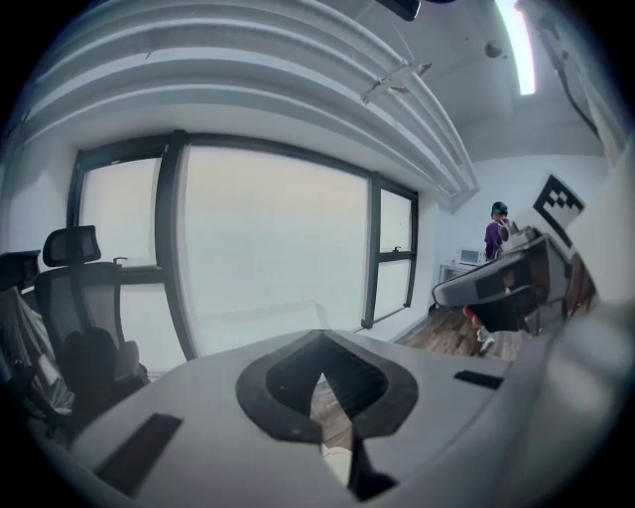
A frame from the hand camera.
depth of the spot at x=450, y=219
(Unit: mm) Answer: Somewhere near 2161 mm.
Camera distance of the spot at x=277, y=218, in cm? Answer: 106.7 cm from the camera.
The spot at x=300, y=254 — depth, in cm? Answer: 118.1 cm or so.
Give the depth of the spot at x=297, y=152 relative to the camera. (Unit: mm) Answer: Roughly 1030 mm from the viewpoint.
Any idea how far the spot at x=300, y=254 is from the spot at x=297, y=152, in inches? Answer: ~32.0 in
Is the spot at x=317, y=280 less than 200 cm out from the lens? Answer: Yes
